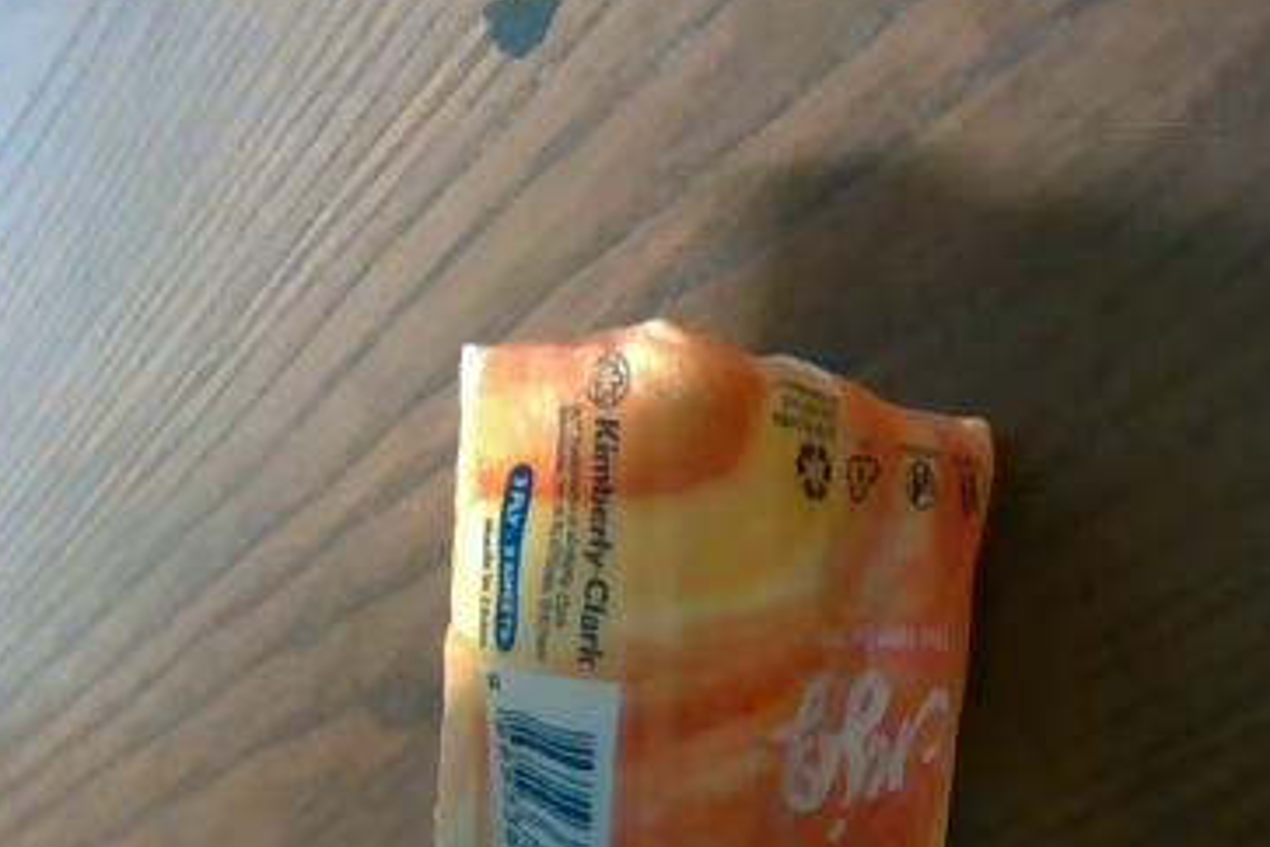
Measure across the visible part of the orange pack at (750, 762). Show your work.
True size ~ 4.3 cm
Edge pixels: (445, 728), (946, 785)
Size in the image = sqrt((946 - 445)**2 + (785 - 728)**2) = 504 px
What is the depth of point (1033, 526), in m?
0.115
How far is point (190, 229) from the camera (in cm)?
23.6
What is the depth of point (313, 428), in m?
0.203
